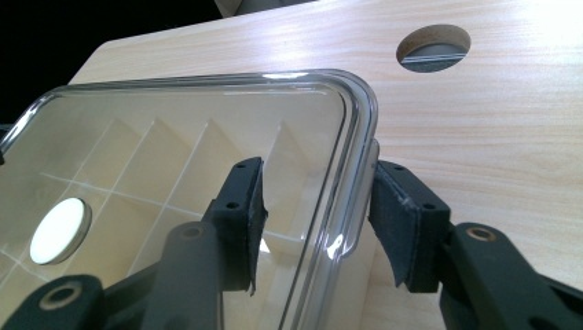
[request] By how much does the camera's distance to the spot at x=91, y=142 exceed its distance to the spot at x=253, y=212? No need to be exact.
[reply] 0.18 m
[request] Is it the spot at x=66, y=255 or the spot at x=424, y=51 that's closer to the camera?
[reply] the spot at x=66, y=255
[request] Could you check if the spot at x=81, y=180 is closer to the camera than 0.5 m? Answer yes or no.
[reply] yes
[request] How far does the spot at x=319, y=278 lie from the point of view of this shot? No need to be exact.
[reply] 0.08 m
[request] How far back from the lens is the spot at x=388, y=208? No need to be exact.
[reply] 0.08 m
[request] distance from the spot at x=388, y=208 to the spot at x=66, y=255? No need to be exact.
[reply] 0.14 m
